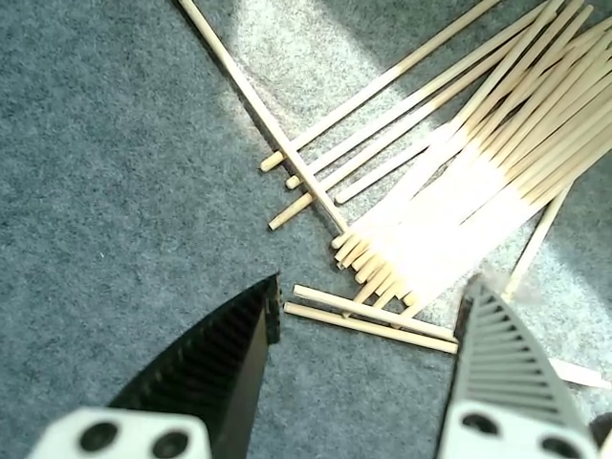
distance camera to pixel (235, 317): 11.2 centimetres
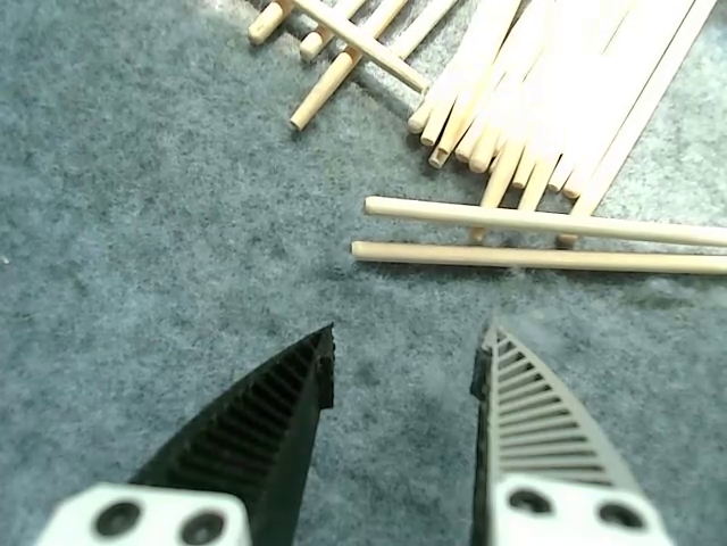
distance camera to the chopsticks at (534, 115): 18.4 centimetres
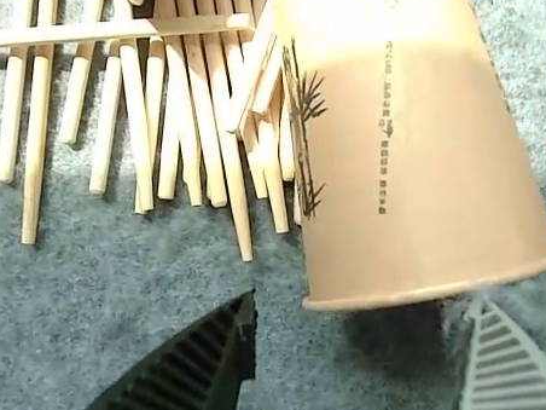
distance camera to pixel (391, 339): 19.9 centimetres
